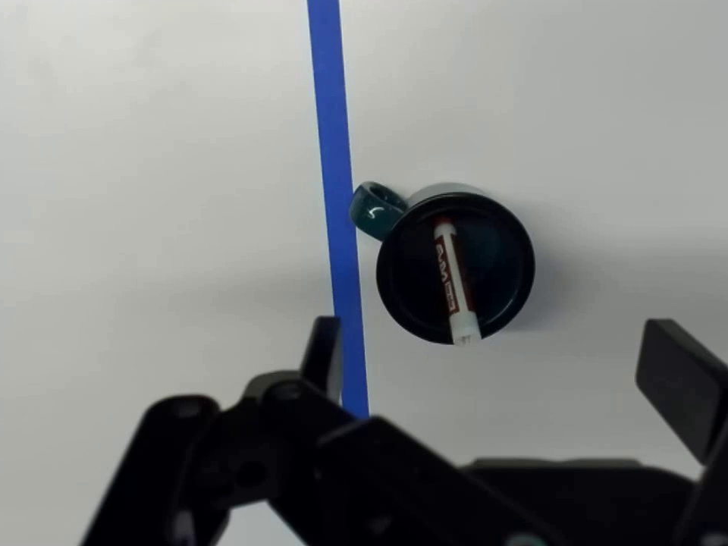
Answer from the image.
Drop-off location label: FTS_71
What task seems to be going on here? A gripper seems to be placing a marker into a mug or taking it out.
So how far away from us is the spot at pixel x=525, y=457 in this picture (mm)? That's 509 mm.
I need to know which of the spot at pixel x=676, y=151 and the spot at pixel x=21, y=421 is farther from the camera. The spot at pixel x=21, y=421, I'd say.
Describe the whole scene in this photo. A camera looks down on a pale, plain surface crossed by a strip of blue tape. A dark mug with a teal-green handle stands just right of the tape, with a white and red marker in it. Black gripper parts show along the bottom and lower right.
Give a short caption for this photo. Marker in a dark mug beside blue tape
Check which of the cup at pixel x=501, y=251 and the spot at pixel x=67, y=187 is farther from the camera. The farther one is the spot at pixel x=67, y=187.
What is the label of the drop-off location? The drop-off location is labelled FTS_71.
